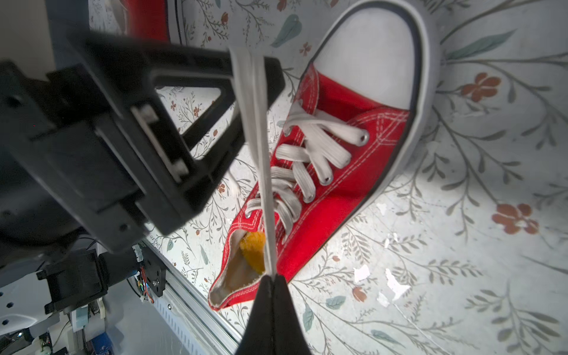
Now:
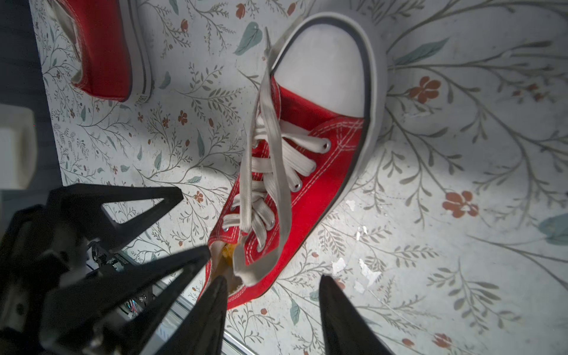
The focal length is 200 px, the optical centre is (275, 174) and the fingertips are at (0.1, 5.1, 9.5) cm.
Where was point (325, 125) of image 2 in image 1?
[365, 116]
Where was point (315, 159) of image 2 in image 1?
[351, 151]
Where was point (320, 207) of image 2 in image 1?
[348, 206]
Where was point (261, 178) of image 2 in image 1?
[291, 166]
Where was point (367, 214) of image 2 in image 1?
[400, 220]
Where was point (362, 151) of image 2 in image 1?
[403, 147]
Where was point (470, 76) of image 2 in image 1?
[539, 73]
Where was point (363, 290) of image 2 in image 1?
[387, 303]
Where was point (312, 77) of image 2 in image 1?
[354, 65]
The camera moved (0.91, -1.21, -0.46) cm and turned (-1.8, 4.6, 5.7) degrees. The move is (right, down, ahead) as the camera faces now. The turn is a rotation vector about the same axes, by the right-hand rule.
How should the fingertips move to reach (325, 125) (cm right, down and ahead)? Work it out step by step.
Same point in image 1: (365, 116)
Lens distortion: small
Without the rotation = (365, 116) rotated by (1.8, -4.6, -5.7) degrees = (341, 103)
Shift in y = 103 − 125 = -22 px
Pixels from centre = 103 − 174 = -71 px
Depth = (focal length × move down − pixels from centre × move ahead) ÷ shift = (200 × (-1.21) − (-71) × (-0.46)) ÷ (-22) = (-242 − 32.66) ÷ (-22) = -274.66 ÷ (-22) = 12.5 cm
Right of the camera ≈ 3.1 cm
Down from the camera ≈ -2.8 cm
Offset = (right, down, depth) − fingertips = (3.1, -2.8, 12.5) − (0.1, 5.1, 9.5) = (3.0, -7.9, 3.0) cm
Between the fingers? no
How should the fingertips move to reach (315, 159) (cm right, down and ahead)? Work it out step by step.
Same point in image 1: (351, 151)
Lens distortion: small
Without the rotation = (351, 151) rotated by (1.8, -4.6, -5.7) degrees = (331, 139)
Shift in y = 139 − 159 = -20 px
Pixels from centre = 139 − 174 = -35 px
Depth = (focal length × move down − pixels from centre × move ahead) ÷ shift = (200 × (-1.21) − (-35) × (-0.46)) ÷ (-20) = (-242 − 16.1) ÷ (-20) = -258.1 ÷ (-20) = 12.9 cm
Right of the camera = (x − centre x) × depth ÷ focal length = (315 − 275) × 12.9 ÷ 200 = 2.6 cm
Down from the camera = (y − centre y) × depth ÷ focal length = (159 − 174) × 12.9 ÷ 200 = -1.0 cm
Offset = (right, down, depth) − fingertips = (2.6, -1.0, 12.9) − (0.1, 5.1, 9.5) = (2.5, -6.1, 3.4) cm
Between the fingers? no
